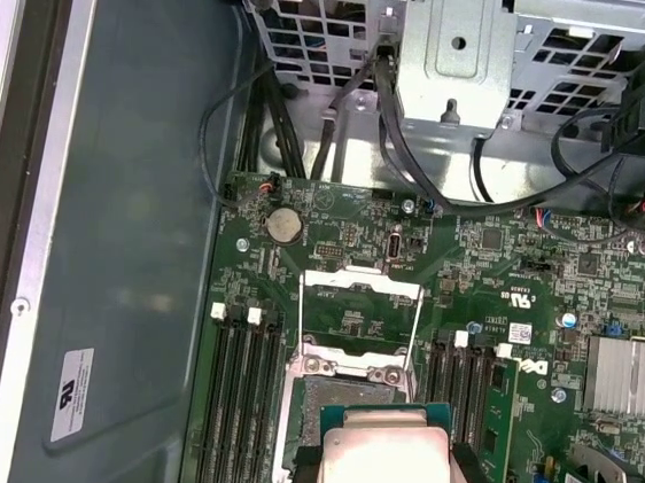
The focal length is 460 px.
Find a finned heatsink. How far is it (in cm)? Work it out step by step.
Position in the image: (631, 376)
Edges: (626, 414), (634, 339)
Size in pixels = sqrt((634 - 626)^2 + (414 - 339)^2) = 75 px
True size ≈ 4.2 cm
Distance from the camera = focal length * true size / size in pixels = 460 * 4.2 / 75 = 25.8 cm
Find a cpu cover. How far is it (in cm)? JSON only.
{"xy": [359, 302], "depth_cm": 26.8}
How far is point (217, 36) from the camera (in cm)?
23.8
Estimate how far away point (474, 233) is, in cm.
27.1
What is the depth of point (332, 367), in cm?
26.0
